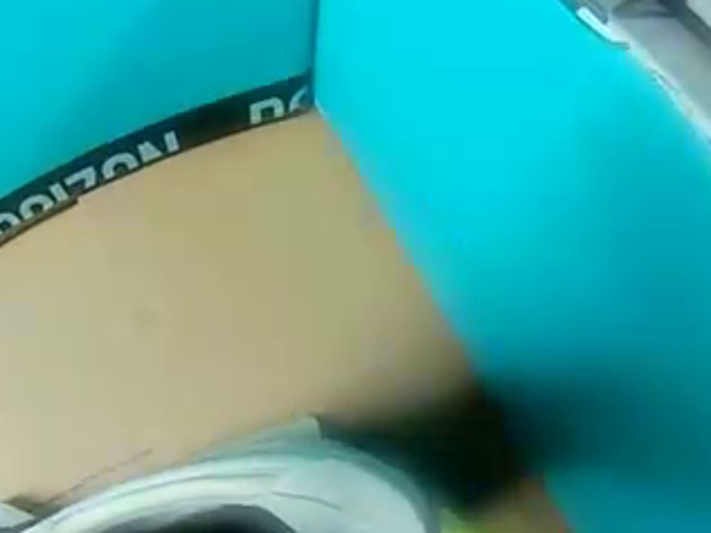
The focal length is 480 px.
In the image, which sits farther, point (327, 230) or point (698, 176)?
point (327, 230)

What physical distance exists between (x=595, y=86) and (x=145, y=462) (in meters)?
0.204

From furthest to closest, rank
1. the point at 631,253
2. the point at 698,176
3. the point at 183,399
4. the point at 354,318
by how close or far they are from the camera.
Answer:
1. the point at 354,318
2. the point at 183,399
3. the point at 631,253
4. the point at 698,176

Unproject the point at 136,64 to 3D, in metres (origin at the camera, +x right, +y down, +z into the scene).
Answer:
(-0.098, -0.092, 0.181)

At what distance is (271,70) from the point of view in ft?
0.730

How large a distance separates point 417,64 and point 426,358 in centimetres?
12.0

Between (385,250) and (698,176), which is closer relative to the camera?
(698,176)

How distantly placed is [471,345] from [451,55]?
120 millimetres

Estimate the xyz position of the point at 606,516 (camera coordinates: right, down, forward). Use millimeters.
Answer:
(93, 92, 141)

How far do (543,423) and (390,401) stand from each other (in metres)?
0.064

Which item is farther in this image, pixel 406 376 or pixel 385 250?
pixel 385 250

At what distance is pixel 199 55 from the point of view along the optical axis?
0.638 feet

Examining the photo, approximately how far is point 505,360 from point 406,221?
76mm

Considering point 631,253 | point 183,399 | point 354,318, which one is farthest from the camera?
point 354,318

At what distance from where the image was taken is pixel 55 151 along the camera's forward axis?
191 millimetres

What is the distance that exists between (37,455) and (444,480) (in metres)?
0.185

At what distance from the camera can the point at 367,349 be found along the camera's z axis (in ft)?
0.660

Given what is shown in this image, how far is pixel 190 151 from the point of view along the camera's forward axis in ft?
0.789

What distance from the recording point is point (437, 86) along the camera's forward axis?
0.148 m

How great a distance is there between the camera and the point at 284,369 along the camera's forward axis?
195 mm

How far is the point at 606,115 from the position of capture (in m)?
0.092

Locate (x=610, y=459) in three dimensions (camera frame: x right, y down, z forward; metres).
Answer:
(0.084, 0.063, 0.131)

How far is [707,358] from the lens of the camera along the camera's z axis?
0.282ft
